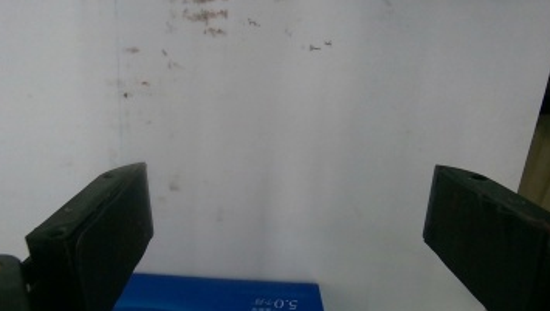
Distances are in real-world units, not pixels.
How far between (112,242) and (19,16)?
0.238 metres

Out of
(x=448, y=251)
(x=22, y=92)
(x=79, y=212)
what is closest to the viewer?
(x=79, y=212)

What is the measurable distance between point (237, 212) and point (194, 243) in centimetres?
4.4

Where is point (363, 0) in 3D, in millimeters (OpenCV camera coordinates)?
(58, -103, 227)

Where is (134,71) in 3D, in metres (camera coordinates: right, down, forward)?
(-0.100, -0.060, 0.234)

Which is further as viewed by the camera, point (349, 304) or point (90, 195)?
point (349, 304)

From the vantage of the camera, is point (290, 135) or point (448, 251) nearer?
point (448, 251)

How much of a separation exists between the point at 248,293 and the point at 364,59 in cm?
19.1

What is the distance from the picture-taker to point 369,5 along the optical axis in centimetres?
22.8

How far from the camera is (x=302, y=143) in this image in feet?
0.813

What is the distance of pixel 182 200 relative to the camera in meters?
0.256

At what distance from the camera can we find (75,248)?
0.059 meters

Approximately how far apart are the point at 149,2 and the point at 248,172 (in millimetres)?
137

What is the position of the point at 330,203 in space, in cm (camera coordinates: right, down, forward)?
(4.2, 3.7, 25.9)

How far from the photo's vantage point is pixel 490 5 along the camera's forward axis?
0.231 meters

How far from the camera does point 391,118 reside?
0.805 ft

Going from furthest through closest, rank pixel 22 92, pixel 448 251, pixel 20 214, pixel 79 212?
pixel 20 214 > pixel 22 92 > pixel 448 251 > pixel 79 212

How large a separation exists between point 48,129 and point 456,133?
0.984 feet

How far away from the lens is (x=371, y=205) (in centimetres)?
26.0

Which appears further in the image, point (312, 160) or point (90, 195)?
point (312, 160)

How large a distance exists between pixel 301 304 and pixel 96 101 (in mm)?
211

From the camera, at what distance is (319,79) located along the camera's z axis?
0.780 ft

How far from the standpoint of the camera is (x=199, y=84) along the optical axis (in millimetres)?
237
